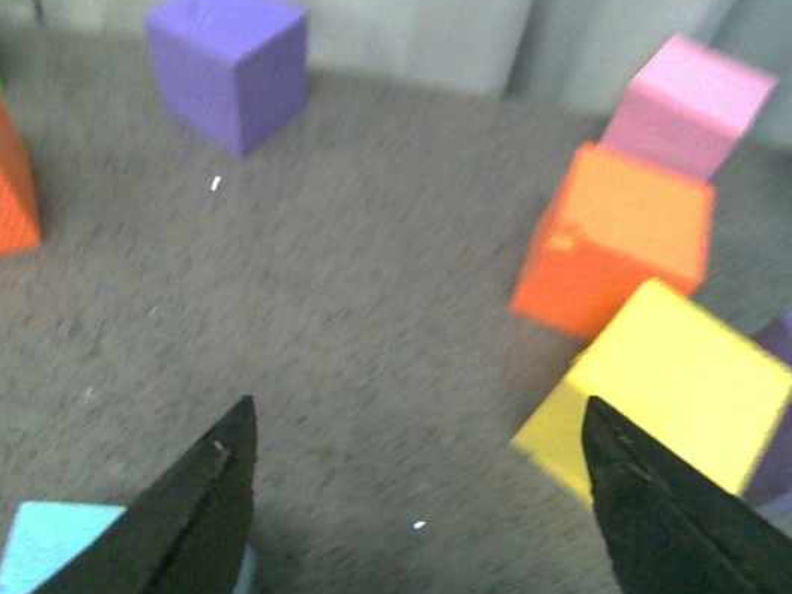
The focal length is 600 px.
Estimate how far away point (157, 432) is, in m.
0.25
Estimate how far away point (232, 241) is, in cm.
31.4
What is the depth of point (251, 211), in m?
0.33
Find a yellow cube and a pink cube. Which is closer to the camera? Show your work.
Yellow cube: at (692, 379), depth ≈ 20.6 cm
Pink cube: at (695, 98), depth ≈ 31.6 cm
Compare the depths: 20.6 < 31.6
Answer: yellow cube
